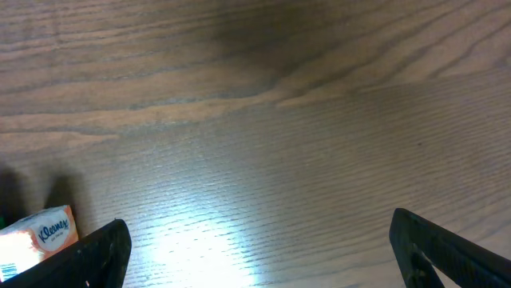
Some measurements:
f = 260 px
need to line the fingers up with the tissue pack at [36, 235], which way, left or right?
left
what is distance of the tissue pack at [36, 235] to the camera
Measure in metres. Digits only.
0.176
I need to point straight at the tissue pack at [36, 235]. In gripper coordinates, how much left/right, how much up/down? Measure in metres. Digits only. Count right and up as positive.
-0.149, -0.060
